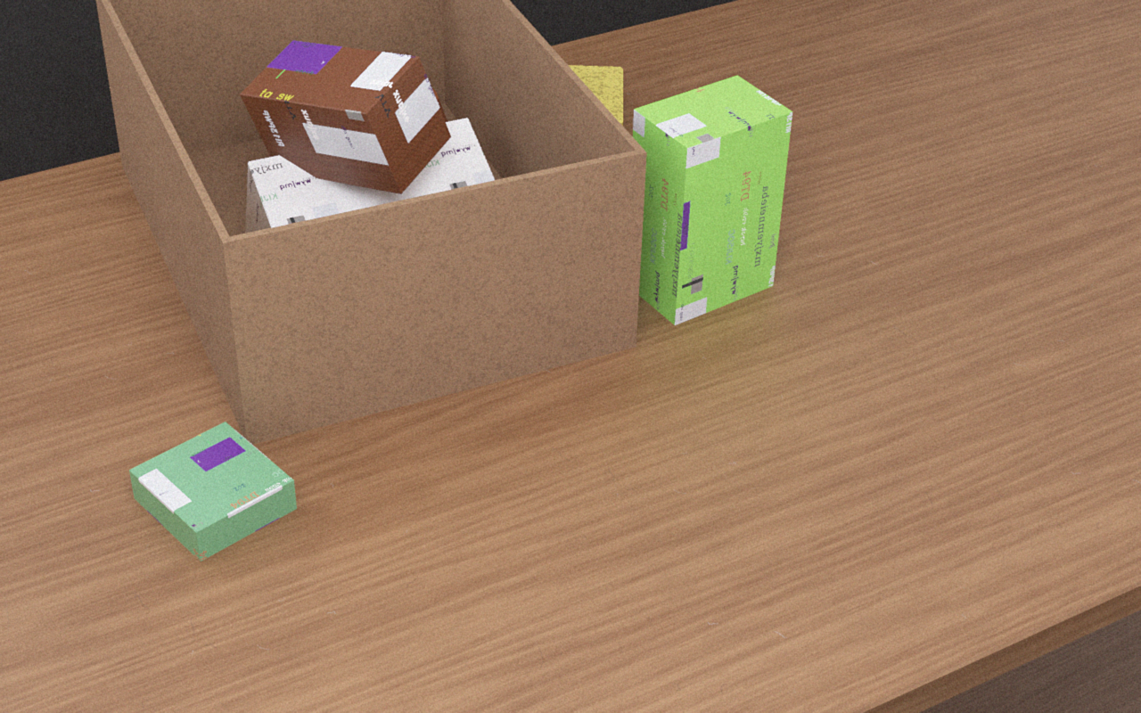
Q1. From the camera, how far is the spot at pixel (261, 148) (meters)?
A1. 1.53

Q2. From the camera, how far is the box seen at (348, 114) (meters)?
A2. 1.21

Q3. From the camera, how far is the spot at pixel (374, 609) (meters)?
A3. 1.10

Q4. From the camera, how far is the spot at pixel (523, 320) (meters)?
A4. 1.25

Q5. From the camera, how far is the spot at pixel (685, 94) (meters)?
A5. 1.30

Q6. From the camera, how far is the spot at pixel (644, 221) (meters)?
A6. 1.32

